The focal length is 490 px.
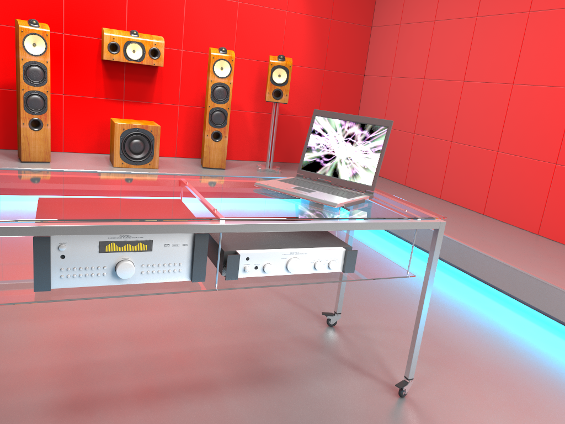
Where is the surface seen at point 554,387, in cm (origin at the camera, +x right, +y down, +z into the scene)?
(111, 71, 199)

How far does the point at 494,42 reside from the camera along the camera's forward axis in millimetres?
3747

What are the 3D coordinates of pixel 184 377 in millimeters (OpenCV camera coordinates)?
(-353, 595, 1763)

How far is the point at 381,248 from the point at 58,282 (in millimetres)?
2626

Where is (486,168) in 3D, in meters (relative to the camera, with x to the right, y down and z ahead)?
(1.59, -0.34, 3.82)

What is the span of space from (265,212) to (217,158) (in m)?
3.03

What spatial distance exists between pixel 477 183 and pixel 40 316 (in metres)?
3.23

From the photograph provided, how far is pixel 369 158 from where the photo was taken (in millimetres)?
1782

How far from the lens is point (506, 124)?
365cm

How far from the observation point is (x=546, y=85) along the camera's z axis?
11.0 ft

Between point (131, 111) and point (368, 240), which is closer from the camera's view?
point (368, 240)

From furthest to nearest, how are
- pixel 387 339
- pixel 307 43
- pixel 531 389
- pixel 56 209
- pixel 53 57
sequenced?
1. pixel 307 43
2. pixel 53 57
3. pixel 387 339
4. pixel 531 389
5. pixel 56 209

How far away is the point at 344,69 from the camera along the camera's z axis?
5.22 m

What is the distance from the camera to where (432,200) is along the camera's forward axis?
165 inches

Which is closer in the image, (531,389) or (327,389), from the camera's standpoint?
(327,389)

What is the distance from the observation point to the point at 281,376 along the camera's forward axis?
1.84 meters

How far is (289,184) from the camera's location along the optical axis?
177cm

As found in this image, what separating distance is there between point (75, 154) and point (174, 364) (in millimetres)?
3064

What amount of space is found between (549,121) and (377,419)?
2.60m

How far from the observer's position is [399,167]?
4.79 m

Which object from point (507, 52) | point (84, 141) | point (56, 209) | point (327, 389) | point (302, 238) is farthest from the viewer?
point (84, 141)

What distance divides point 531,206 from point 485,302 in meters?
1.07

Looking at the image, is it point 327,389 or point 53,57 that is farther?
point 53,57
